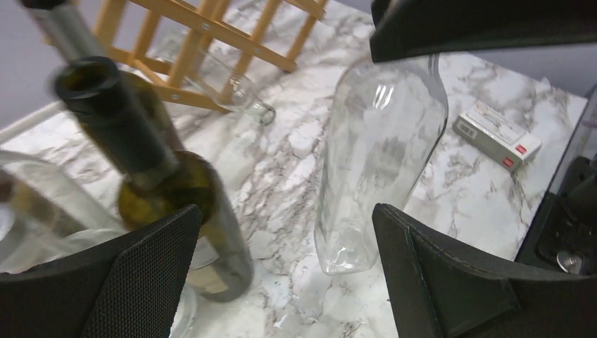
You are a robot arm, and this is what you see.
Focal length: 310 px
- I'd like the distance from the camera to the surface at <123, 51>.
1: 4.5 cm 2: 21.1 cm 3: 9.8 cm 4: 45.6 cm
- 4: 45.6 cm
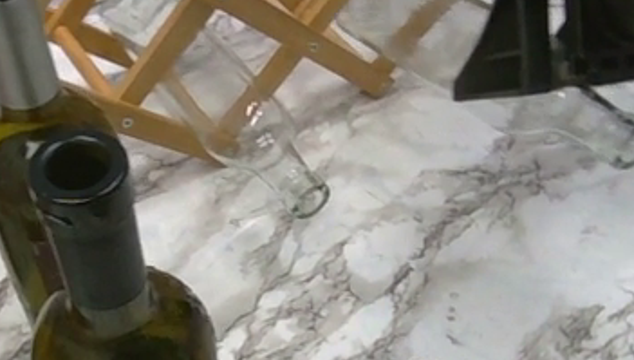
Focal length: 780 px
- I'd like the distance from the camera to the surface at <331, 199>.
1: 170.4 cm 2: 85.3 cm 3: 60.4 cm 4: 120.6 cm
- 3: 60.4 cm
